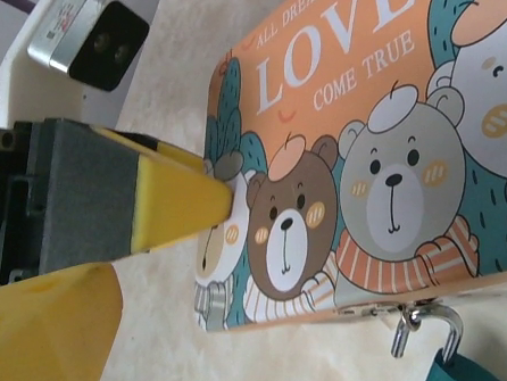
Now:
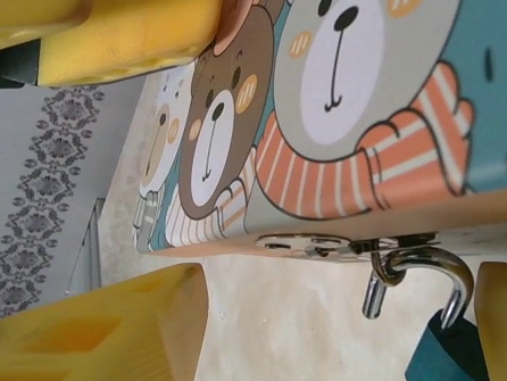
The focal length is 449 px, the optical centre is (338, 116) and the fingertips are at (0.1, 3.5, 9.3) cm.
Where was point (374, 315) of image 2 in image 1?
[400, 354]
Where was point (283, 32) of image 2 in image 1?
[342, 177]
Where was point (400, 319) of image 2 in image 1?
[405, 362]
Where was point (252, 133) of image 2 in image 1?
[329, 242]
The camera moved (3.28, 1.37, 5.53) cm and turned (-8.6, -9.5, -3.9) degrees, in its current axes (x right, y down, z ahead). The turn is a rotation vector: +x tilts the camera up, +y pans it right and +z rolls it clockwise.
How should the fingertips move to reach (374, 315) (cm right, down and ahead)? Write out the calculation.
Match in image 1: (400, 354)
Lens distortion: small
Without the rotation = (400, 354) rotated by (8.6, 9.5, 3.9) degrees = (458, 286)
Shift in x = 458 − 374 = 84 px
Pixels from centre = 458 − 338 = 120 px
Depth = (focal length × move right − pixels from centre × move ahead) / shift = (449 × 3.28 − 120 × 5.53) / 84 = (1472.72 − 663.6) / 84 = 809.12 / 84 = 9.6 cm
Right of the camera = (x − centre x) × depth / focal length = (374 − 338) × 9.6 / 449 = 0.8 cm
Down from the camera = (y − centre y) × depth / focal length = (315 − 116) × 9.6 / 449 = 4.3 cm
From the fingertips = (right, down, depth) − fingertips = (0.8, 4.3, 9.6) − (0.1, 3.5, 9.3) = (0.7, 0.8, 0.3) cm
Would closing now pinch that exact spot? yes
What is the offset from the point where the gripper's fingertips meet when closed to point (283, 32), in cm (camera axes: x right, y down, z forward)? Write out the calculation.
Match in image 1: (342, 177)
Lens distortion: small
Without the rotation = (342, 177) rotated by (8.6, 9.5, 3.9) degrees = (415, 112)
Shift in x = 415 − 283 = 132 px
Pixels from centre = 415 − 338 = 77 px
Depth = (focal length × move right − pixels from centre × move ahead) / shift = (449 × 3.28 − 77 × 5.53) / 132 = (1472.72 − 425.81) / 132 = 1046.91 / 132 = 7.9 cm
Right of the camera = (x − centre x) × depth / focal length = (283 − 338) × 7.9 / 449 = -1.0 cm
Down from the camera = (y − centre y) × depth / focal length = (32 − 116) × 7.9 / 449 = -1.5 cm
From the fingertips = (right, down, depth) − fingertips = (-1.0, -1.5, 7.9) − (0.1, 3.5, 9.3) = (-1.1, -5.0, -1.4) cm
Would closing now pinch that exact spot? no
